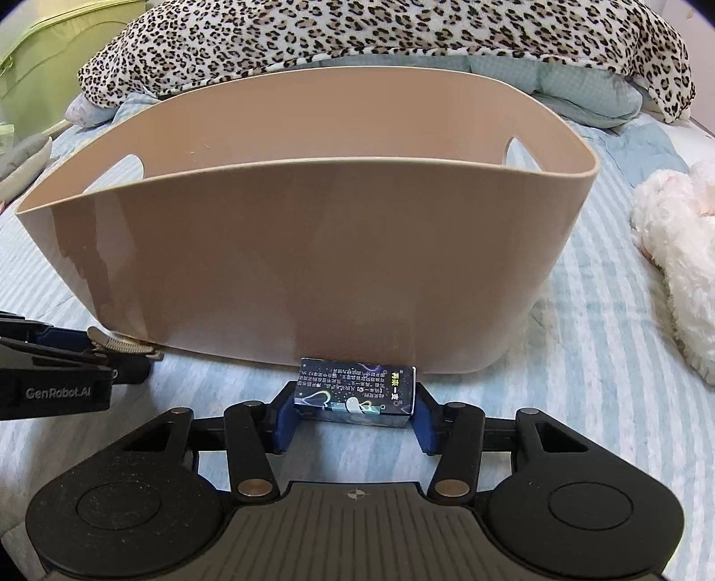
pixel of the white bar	no white bar in this image
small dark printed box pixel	x=355, y=390
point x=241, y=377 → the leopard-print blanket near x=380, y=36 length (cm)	61.9
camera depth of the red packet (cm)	not visible
